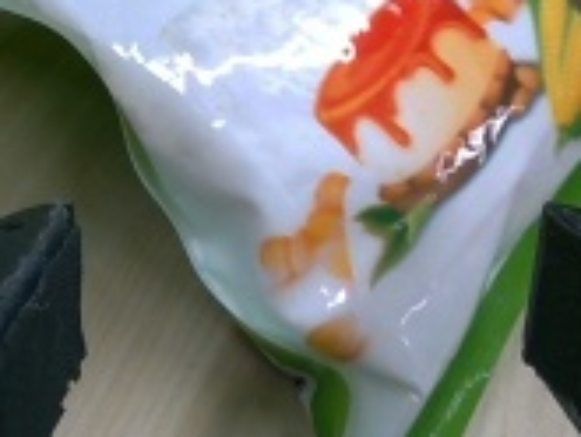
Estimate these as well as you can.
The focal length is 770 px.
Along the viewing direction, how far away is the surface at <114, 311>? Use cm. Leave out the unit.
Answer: 15.7
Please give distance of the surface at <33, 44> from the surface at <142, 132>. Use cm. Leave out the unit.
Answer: 8.5
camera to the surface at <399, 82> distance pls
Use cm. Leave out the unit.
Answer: 13.9
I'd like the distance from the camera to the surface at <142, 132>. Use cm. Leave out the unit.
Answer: 12.7
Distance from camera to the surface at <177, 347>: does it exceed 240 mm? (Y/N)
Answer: N
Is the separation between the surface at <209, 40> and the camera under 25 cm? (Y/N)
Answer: Y
